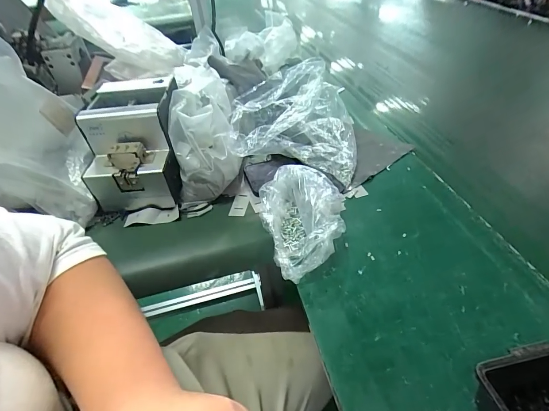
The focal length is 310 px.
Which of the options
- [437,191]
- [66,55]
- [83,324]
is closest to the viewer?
[83,324]

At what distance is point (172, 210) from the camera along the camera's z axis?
49.6 centimetres

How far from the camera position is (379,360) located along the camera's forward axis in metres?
0.33

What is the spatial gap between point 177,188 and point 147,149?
0.08 meters

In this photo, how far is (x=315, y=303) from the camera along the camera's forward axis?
1.242ft

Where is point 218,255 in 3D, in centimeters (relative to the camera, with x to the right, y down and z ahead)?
(-8.1, 7.2, 44.4)

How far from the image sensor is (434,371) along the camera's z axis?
1.047 ft

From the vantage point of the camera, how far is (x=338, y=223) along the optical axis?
0.43 metres

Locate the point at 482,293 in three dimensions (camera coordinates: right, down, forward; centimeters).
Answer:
(24.4, 10.4, 37.4)

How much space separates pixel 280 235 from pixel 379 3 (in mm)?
2127

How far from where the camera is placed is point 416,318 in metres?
0.36

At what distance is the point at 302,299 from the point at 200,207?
219 millimetres

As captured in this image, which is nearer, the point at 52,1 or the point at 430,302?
the point at 430,302

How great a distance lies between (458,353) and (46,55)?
2.557 ft

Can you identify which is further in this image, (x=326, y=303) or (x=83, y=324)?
(x=326, y=303)

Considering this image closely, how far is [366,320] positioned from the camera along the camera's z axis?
14.18 inches

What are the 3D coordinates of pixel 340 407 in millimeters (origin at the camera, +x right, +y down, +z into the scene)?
(64, 198, 306)

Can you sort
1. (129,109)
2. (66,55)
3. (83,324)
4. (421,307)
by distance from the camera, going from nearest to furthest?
1. (83,324)
2. (421,307)
3. (129,109)
4. (66,55)

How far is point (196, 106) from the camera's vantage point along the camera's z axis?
493mm

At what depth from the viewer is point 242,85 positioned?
591mm

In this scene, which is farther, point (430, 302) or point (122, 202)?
point (122, 202)

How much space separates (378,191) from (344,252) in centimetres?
14.1

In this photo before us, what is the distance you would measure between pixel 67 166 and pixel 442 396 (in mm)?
600
